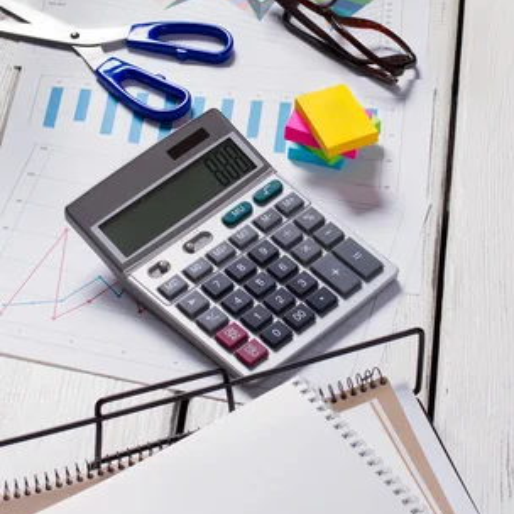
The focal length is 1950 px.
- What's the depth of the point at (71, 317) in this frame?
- ~124.3 cm.
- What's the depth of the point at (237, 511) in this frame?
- ~108.6 cm.
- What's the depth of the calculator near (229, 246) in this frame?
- ~125.3 cm.
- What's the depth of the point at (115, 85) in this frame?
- ~134.8 cm.
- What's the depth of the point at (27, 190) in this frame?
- ~129.9 cm.
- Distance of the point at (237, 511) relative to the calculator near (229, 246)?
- ~21.9 cm.
